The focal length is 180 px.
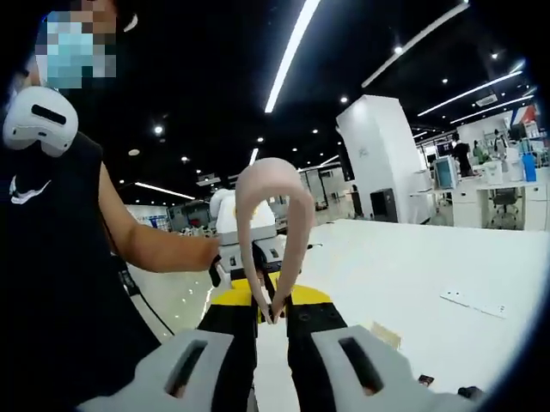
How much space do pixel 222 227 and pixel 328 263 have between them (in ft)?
2.781

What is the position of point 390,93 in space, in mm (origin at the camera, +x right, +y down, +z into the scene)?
(2335, -2278, 2488)

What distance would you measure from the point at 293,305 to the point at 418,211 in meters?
3.495

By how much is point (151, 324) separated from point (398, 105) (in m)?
5.726

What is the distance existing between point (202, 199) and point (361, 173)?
5.210 metres

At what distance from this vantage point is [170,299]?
2620 mm

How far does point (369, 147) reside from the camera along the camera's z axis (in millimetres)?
2758

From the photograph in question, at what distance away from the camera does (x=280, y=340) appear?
43.9 cm

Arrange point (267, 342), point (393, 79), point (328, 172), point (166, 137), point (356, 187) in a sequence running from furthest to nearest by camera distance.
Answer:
point (328, 172) > point (356, 187) > point (166, 137) > point (393, 79) > point (267, 342)

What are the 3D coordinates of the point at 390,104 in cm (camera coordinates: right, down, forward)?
(221.9, -195.4, 246.8)

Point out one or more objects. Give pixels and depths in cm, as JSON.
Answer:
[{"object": "white table", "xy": [412, 282], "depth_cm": 46.7}]

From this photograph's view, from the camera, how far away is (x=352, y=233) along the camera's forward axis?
132.7 centimetres

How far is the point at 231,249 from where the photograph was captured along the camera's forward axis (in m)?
0.234

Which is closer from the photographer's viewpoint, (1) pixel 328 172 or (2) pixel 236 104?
(2) pixel 236 104

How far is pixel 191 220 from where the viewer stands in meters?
6.199

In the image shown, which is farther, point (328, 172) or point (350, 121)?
point (328, 172)

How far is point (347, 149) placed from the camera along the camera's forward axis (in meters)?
3.352

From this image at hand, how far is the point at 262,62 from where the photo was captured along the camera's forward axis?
1768mm
